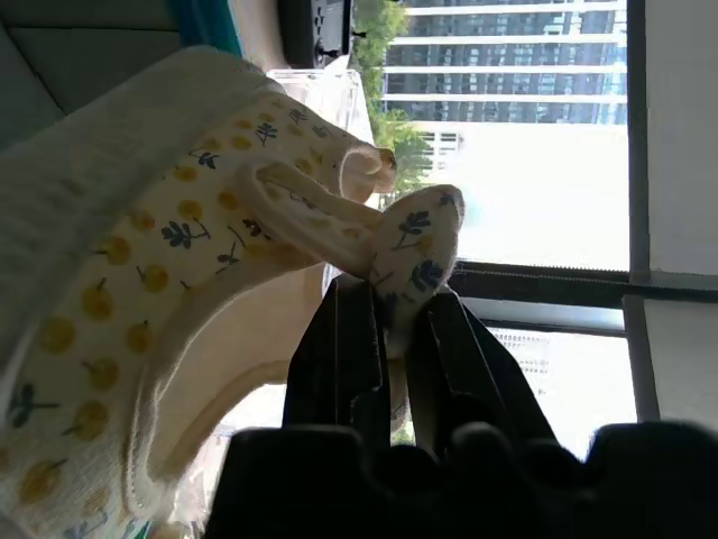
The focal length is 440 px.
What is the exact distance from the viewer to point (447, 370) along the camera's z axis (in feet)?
0.224

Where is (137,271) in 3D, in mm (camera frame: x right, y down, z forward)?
(-48, 1, 97)

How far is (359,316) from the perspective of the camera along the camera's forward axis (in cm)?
7.8

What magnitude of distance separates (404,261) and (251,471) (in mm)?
45

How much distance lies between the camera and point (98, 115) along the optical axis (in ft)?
0.384

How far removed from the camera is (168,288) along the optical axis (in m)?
0.098

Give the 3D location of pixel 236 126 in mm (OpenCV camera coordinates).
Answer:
(-34, -40, 125)

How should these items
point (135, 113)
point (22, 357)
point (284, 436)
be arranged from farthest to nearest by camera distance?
point (135, 113) > point (22, 357) > point (284, 436)

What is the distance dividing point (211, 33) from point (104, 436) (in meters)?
0.137

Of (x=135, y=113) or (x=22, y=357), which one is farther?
(x=135, y=113)

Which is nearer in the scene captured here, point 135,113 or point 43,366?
point 43,366

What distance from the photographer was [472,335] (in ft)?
0.244

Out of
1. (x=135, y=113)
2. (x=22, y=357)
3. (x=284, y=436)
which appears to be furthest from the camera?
(x=135, y=113)

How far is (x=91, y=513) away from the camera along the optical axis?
89 mm

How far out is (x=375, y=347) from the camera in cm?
7.0

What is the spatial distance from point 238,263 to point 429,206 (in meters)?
0.047

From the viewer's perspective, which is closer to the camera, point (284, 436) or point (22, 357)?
point (284, 436)

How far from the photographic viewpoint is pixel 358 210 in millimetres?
107

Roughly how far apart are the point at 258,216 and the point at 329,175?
0.124ft

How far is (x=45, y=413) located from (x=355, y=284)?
6.2 centimetres

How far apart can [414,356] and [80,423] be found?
0.065 m

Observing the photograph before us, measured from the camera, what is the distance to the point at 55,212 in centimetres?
9.5

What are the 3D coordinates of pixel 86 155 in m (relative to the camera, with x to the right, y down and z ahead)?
(-0.064, -0.026, 0.104)
